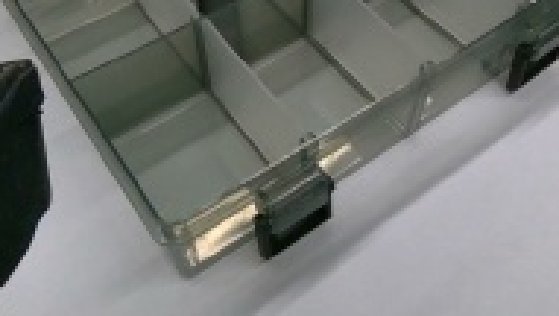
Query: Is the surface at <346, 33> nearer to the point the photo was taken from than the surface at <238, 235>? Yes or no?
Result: no
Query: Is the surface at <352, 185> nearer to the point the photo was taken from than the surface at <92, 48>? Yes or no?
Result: yes
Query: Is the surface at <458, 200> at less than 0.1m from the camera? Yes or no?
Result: no
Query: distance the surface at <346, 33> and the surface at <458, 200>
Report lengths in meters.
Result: 0.073m
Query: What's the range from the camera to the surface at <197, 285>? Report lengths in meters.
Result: 0.209m
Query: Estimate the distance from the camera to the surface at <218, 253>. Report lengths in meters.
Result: 0.205m
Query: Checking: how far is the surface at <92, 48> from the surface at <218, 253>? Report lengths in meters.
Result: 0.111m
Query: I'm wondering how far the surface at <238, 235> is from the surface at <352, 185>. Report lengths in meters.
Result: 0.048m
